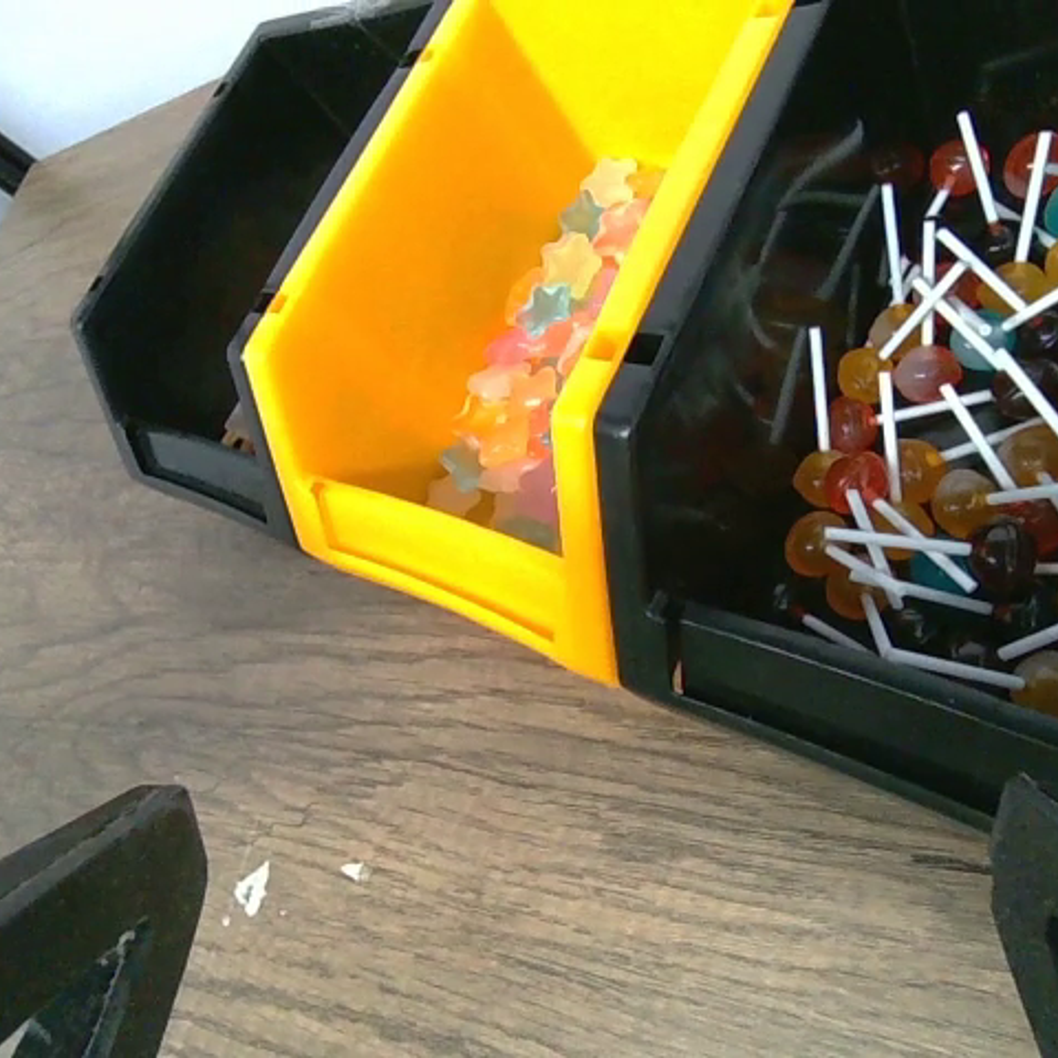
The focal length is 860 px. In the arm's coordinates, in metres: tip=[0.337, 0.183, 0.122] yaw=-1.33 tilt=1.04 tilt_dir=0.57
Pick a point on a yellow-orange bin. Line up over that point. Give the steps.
Yellow-orange bin: at (527, 89)
Where the gripper would land: (844, 923)
Error right in the picture ≈ -0.051 m
Error up in the picture ≈ 0.239 m
Picture right, in the arm's axes = (cos(yaw), sin(yaw)) = (cos(-1.33), sin(-1.33)) = (0.238, -0.971)
Picture up, in the arm's axes = (-sin(yaw), cos(yaw)) = (0.971, 0.238)
Move = error right × picture right + error up × picture up = -0.051 × (0.238, -0.971) + 0.239 × (0.971, 0.238) = (0.220, 0.106) m
Goal = tip + move = (0.337, 0.183) + (0.220, 0.106) = (0.557, 0.289) m
Distance to move = √(0.220² + 0.106²) = 0.244 m
Lined up to begin with (within 0.02 m)? 0.244 ≥ 0.02, so no
